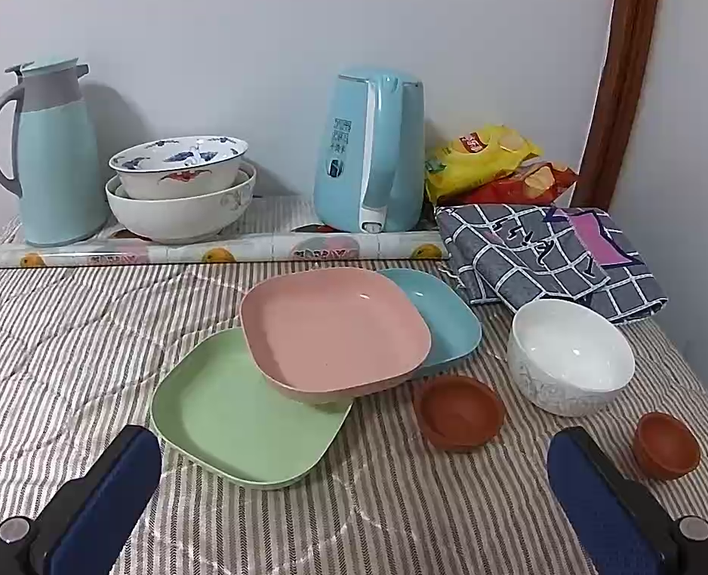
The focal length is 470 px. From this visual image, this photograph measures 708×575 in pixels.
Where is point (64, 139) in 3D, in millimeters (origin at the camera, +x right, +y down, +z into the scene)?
(-354, -183, 469)

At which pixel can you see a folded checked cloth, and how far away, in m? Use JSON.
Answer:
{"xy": [552, 256], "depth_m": 0.528}

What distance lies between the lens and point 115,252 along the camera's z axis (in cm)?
49.2

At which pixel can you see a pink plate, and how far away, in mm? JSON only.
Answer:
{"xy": [334, 331], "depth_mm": 390}

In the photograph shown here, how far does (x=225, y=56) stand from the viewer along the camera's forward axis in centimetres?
56.8

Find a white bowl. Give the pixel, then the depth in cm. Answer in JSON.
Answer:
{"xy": [571, 356], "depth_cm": 40.9}

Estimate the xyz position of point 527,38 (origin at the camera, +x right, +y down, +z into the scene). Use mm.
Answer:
(270, -393, 617)

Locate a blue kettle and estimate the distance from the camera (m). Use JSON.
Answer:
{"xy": [370, 149], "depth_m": 0.480}

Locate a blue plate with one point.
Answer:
(438, 317)

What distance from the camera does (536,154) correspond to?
596 mm

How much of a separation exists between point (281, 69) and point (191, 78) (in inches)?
5.05

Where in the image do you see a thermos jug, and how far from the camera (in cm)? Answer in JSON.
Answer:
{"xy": [50, 149], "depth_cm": 46.0}

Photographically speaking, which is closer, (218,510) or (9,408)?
(218,510)

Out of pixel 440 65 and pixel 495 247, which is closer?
pixel 495 247

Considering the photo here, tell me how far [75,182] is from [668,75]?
2.865 ft

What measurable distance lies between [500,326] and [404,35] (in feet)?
1.405

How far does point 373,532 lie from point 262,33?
59.9 centimetres

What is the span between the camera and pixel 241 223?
0.606 m

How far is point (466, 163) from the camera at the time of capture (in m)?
0.619

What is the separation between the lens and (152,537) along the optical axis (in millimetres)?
256

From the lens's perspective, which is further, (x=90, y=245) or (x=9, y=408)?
(x=90, y=245)

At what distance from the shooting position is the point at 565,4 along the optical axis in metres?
0.587

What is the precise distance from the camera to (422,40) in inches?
23.67
